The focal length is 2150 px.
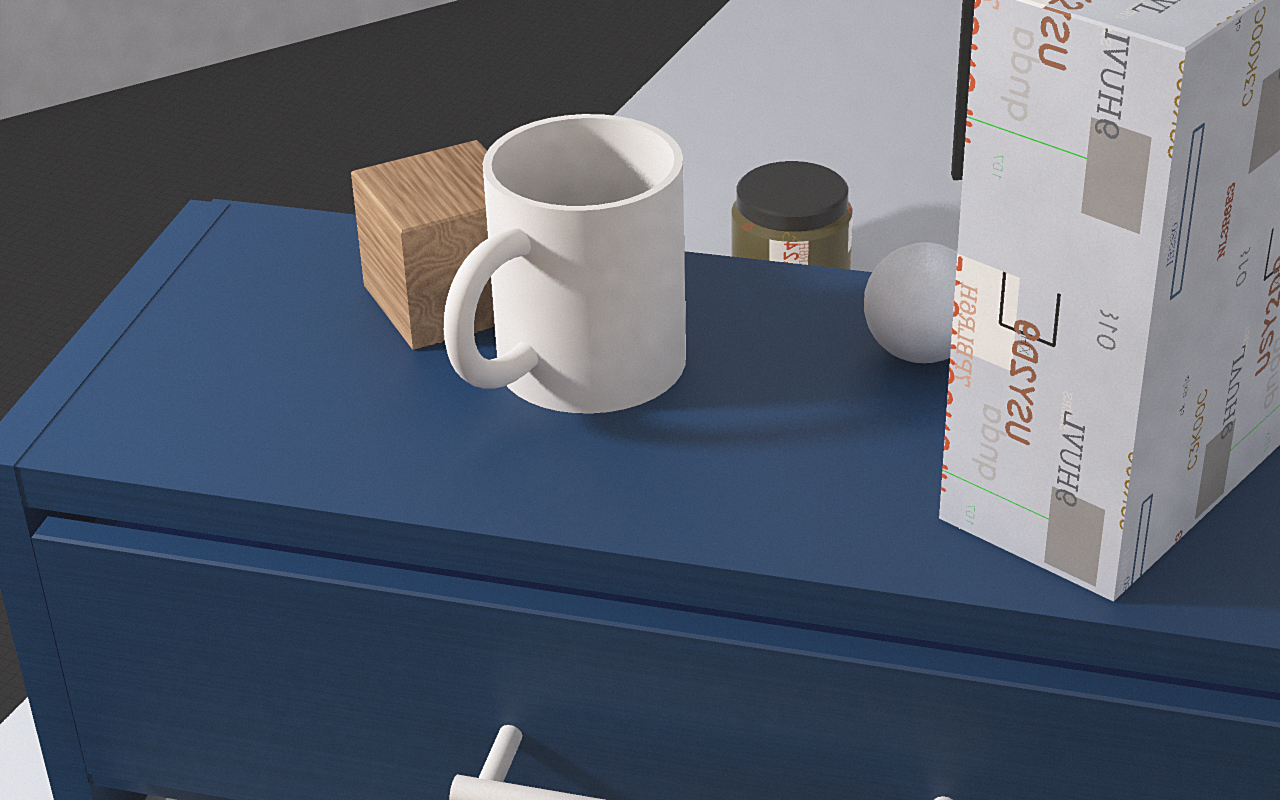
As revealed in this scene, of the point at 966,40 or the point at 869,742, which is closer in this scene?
the point at 869,742

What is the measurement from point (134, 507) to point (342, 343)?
0.342 ft

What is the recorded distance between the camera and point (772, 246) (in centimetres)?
152.2

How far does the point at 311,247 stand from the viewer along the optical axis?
84.9 centimetres

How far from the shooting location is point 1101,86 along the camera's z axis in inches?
22.74

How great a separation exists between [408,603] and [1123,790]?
23.6cm

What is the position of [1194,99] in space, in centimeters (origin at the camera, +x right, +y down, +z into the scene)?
(14.7, -8.0, 57.0)

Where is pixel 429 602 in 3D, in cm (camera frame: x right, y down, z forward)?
(-6.9, 6.6, 70.4)

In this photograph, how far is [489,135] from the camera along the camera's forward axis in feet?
10.91

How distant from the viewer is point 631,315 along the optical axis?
0.73 metres

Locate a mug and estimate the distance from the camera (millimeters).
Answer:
(578, 266), 717 millimeters

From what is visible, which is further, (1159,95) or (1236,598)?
(1236,598)

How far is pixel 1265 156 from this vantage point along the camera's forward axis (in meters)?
0.62

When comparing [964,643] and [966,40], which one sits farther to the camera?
[966,40]

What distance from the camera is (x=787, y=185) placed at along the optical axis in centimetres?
154.2

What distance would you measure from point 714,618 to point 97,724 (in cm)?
24.4

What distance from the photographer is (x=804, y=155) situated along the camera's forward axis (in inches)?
69.99

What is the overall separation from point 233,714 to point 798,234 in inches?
32.74
